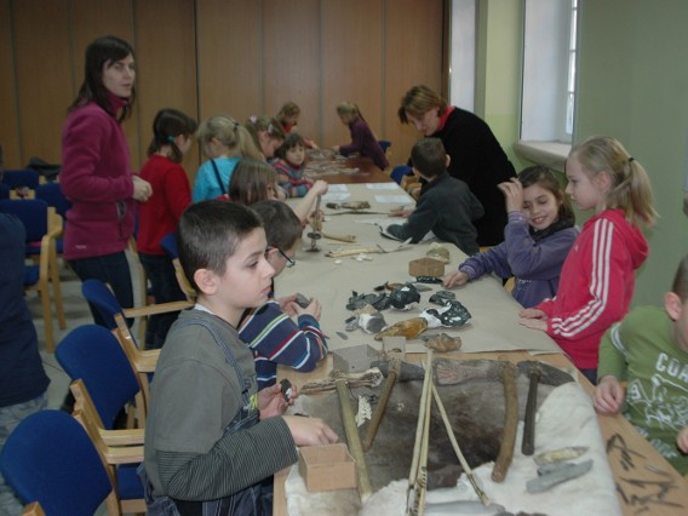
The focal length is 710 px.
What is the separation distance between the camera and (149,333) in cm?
420

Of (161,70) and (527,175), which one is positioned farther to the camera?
(161,70)

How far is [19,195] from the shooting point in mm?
6590

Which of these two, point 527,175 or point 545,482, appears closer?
point 545,482

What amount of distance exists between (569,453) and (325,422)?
55 cm

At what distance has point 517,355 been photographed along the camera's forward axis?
207 cm

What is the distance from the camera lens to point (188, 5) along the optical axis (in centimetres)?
984

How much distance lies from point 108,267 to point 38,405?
40.4 inches

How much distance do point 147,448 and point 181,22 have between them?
931cm

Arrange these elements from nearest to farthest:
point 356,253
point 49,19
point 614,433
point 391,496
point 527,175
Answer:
point 391,496 < point 614,433 < point 527,175 < point 356,253 < point 49,19

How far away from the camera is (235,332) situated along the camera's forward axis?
5.47 ft

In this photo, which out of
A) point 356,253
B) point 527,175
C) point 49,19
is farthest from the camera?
point 49,19

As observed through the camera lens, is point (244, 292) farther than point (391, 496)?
Yes

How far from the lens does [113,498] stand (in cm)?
200

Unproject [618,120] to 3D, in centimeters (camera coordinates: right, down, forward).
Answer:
(176, -88, 451)

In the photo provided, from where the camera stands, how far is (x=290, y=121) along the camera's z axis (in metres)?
7.90

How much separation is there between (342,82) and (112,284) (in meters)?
7.34

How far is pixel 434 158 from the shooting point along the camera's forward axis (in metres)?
3.77

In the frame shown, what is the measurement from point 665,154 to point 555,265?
1.53m

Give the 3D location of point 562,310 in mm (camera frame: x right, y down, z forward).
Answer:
(767, 185, 2469)

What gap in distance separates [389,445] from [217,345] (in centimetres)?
43

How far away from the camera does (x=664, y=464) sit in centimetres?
152

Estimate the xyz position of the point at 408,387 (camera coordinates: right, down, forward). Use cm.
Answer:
(17, 33, 182)
